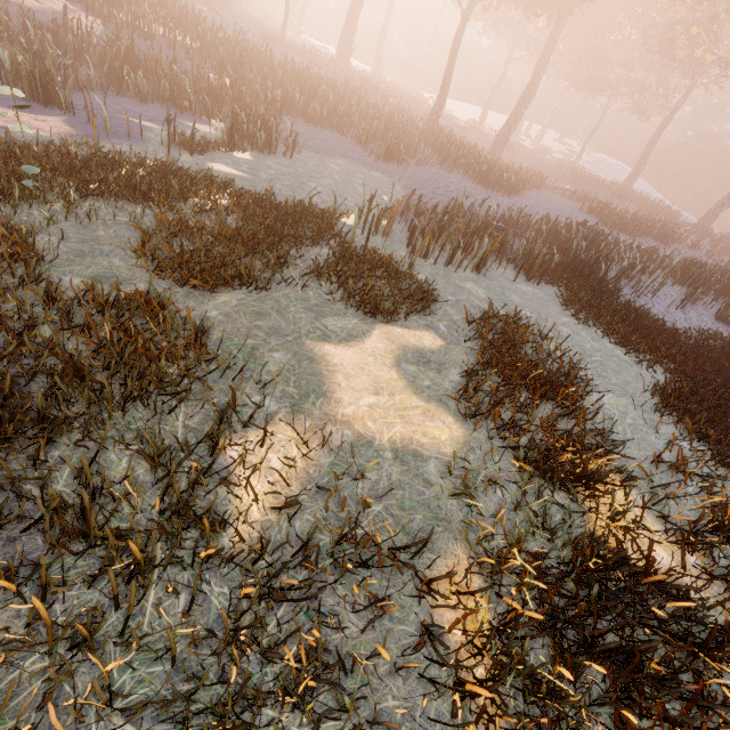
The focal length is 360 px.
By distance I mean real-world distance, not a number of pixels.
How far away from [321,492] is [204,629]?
1409mm

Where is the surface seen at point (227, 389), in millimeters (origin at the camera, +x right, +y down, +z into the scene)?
(-1633, 291, 4336)

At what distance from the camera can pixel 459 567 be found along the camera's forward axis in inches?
135

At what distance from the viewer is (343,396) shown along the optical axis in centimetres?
478

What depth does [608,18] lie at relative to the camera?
4209 centimetres

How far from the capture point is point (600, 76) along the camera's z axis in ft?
147

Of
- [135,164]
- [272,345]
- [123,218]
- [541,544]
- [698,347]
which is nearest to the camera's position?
[541,544]

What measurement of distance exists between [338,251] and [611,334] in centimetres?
714

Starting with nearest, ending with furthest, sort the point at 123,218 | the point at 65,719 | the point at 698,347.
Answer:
the point at 65,719, the point at 123,218, the point at 698,347

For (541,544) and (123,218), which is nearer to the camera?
(541,544)

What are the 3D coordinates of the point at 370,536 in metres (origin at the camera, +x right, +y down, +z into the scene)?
(0.04, 1.47, 3.13)

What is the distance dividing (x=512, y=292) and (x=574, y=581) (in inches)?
305

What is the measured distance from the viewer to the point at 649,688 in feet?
10.2

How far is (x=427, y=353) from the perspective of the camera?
6168 millimetres

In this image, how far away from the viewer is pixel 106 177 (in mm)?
7609

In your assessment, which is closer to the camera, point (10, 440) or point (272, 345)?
point (10, 440)

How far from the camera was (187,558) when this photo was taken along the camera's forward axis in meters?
2.89

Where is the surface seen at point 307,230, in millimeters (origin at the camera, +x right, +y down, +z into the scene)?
(-1410, -3282, 8938)

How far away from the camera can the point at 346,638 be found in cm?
278

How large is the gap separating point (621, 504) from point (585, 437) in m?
1.12

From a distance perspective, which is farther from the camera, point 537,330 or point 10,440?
point 537,330

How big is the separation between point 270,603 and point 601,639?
3.00 m

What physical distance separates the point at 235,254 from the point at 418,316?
3.47m
